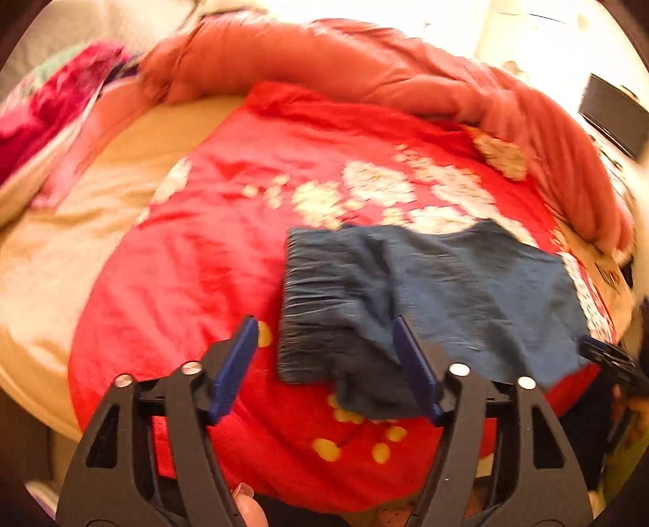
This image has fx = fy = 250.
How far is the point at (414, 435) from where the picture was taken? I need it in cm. Roughly 13.4 cm.
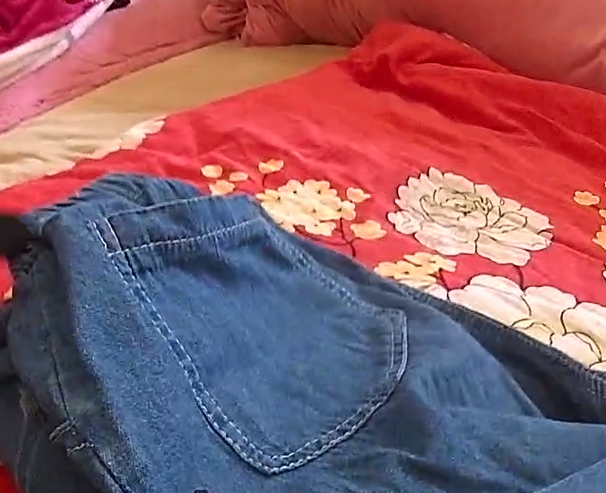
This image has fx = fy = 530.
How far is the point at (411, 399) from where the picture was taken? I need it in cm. Roughly 17.4 cm.
